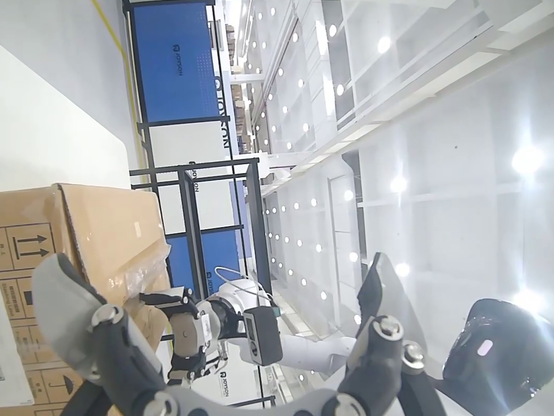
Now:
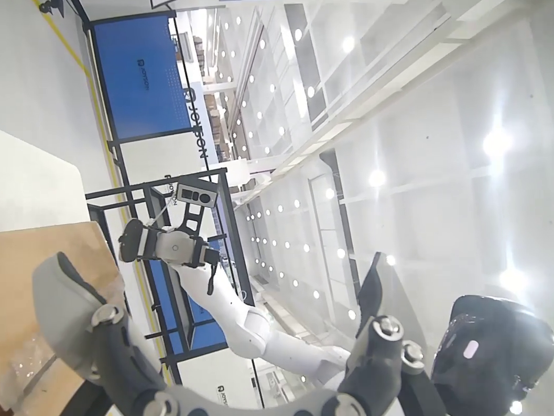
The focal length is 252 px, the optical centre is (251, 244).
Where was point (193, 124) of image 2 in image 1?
[220, 113]
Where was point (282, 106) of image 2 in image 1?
[309, 102]
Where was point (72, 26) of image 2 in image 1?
[113, 6]
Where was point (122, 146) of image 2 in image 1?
[151, 129]
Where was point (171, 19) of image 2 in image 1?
[209, 6]
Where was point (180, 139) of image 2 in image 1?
[206, 127]
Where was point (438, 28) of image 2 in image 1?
[478, 36]
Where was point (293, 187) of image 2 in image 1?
[311, 185]
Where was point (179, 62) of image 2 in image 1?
[214, 50]
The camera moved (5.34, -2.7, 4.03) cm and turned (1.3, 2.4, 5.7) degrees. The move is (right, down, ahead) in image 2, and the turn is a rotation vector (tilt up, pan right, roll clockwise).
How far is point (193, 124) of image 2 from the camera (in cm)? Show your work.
Match in image 1: (220, 113)
Lens distortion: small
Without the rotation = (220, 113) rotated by (-1.3, -2.4, -5.7) degrees = (197, 123)
Disparity in x = 197 − 193 = 4 px, too small to triangulate
Estimated depth ≈ 301.7 cm
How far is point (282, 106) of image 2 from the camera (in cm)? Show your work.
Match in image 1: (309, 102)
Lens distortion: small
Without the rotation = (309, 102) rotated by (-1.3, -2.4, -5.7) degrees = (284, 106)
Disparity in x = 284 − 282 = 2 px, too small to triangulate
Estimated depth ≈ 508.1 cm
